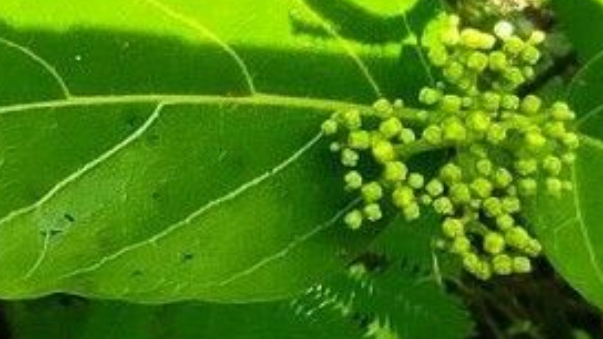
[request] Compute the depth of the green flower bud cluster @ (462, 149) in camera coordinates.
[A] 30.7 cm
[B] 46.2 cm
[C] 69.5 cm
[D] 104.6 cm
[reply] A
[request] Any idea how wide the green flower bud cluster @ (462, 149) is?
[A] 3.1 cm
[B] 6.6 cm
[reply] A
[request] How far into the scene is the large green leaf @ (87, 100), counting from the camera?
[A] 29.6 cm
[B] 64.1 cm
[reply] A
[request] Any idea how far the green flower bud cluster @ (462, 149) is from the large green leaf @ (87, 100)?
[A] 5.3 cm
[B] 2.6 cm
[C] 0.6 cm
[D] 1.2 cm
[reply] A
